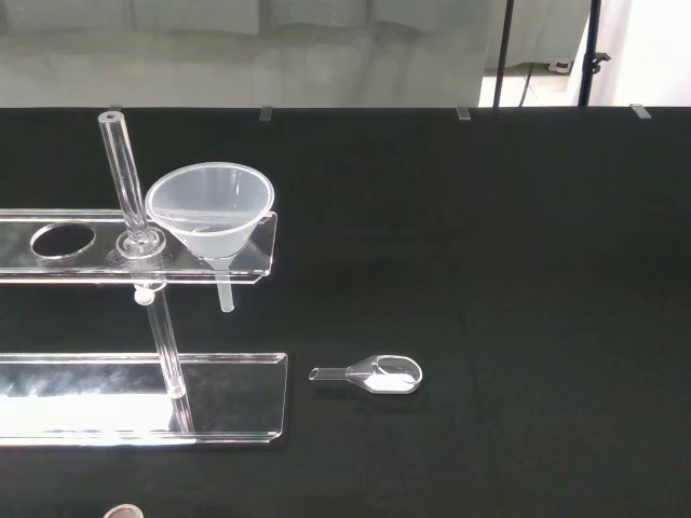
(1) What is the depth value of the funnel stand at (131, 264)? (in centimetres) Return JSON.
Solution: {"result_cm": 47.9}
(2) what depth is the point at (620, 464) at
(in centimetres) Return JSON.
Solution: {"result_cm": 56.8}
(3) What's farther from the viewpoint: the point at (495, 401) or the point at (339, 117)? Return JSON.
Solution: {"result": "point at (339, 117)"}
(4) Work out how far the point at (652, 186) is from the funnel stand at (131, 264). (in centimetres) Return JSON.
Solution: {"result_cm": 71.4}
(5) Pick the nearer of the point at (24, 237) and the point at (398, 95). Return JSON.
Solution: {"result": "point at (24, 237)"}
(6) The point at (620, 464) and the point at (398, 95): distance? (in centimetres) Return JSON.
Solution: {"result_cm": 92.5}
